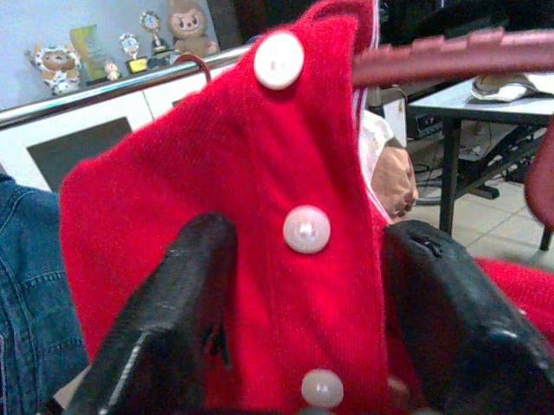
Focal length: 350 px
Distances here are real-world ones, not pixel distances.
Straight-line distance, the point at (453, 60) to the point at (14, 200): 18.5 inches.
From the lens, the point at (428, 63) is about 2.7 inches away.
Of the point at (503, 275) and the point at (14, 200), the more remote from the camera is the point at (14, 200).
In camera coordinates, the point at (292, 254) has a depth of 3.3 inches.
